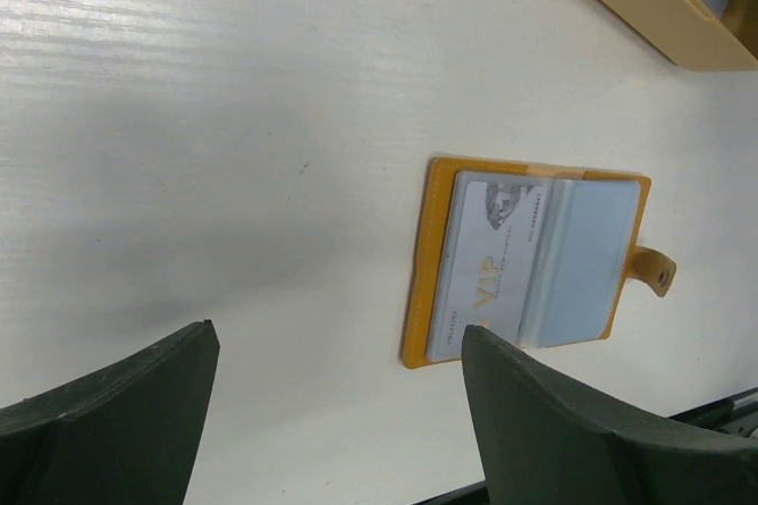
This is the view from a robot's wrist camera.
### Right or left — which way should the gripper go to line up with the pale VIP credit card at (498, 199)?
right

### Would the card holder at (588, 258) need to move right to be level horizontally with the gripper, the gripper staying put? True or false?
false

